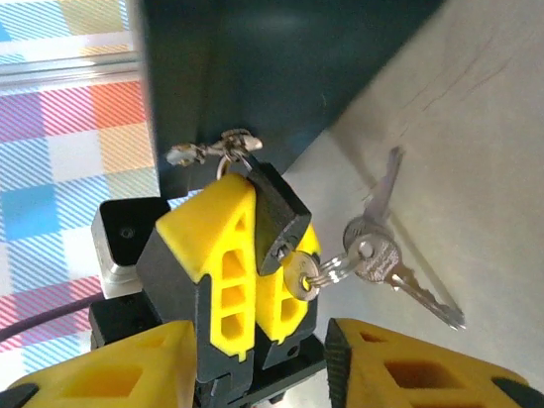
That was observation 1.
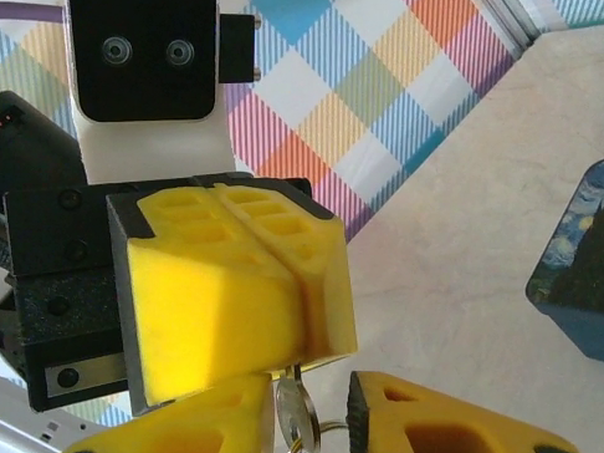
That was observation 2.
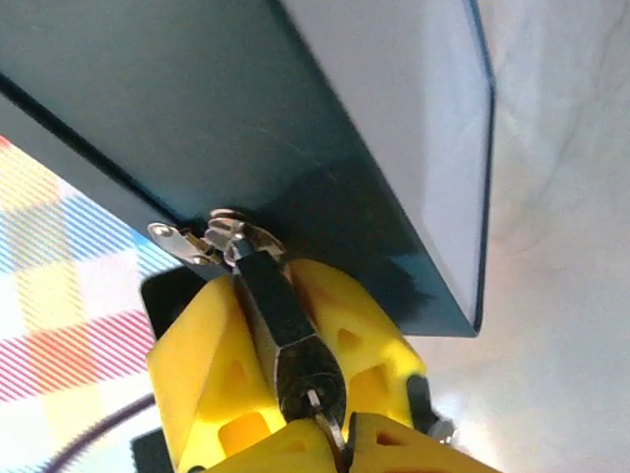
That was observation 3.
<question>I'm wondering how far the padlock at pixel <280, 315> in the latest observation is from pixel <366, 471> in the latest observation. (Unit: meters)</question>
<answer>Somewhere around 0.033 m.</answer>
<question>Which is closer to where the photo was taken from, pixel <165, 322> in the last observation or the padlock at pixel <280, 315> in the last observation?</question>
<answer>the padlock at pixel <280, 315> in the last observation</answer>
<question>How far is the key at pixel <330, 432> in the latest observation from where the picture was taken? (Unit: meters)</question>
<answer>Roughly 0.081 m from the viewpoint.</answer>
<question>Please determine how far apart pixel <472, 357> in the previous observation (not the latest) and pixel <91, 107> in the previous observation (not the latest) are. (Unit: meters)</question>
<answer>Around 0.382 m.</answer>
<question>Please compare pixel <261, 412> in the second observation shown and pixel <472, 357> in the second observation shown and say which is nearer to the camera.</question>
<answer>Pixel <261, 412> in the second observation shown is closest.</answer>
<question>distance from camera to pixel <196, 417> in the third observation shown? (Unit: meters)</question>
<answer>The depth is 0.096 m.</answer>
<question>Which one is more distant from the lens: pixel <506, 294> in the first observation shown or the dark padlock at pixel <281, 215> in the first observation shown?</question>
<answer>My answer is the dark padlock at pixel <281, 215> in the first observation shown.</answer>
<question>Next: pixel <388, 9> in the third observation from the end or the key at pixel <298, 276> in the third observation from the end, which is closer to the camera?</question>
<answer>Should be pixel <388, 9> in the third observation from the end.</answer>
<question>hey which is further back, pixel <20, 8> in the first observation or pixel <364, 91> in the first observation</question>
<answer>pixel <20, 8> in the first observation</answer>
